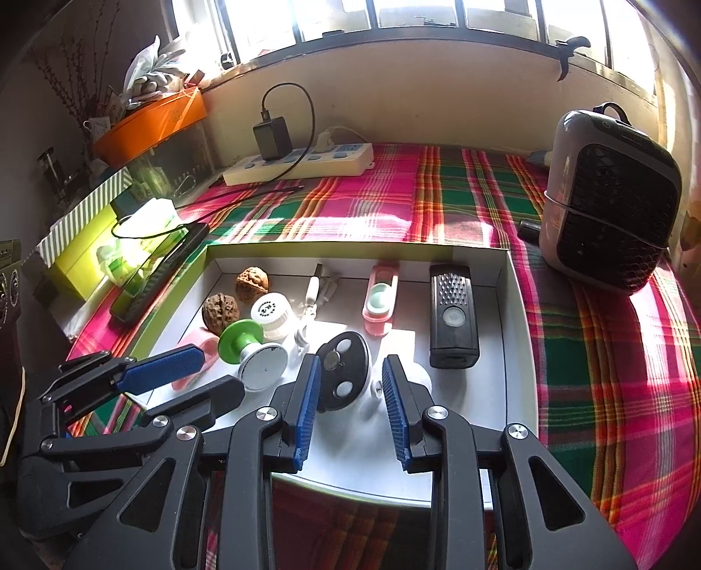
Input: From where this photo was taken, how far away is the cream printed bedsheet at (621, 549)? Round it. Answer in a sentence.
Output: I can't tell, because I don't see any cream printed bedsheet.
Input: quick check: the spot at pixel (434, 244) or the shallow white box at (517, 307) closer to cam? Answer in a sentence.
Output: When the spot at pixel (434, 244) and the shallow white box at (517, 307) are compared by distance to the camera, the closer is the shallow white box at (517, 307).
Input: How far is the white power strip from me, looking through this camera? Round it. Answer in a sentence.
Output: In camera coordinates, the white power strip has a depth of 14 inches.
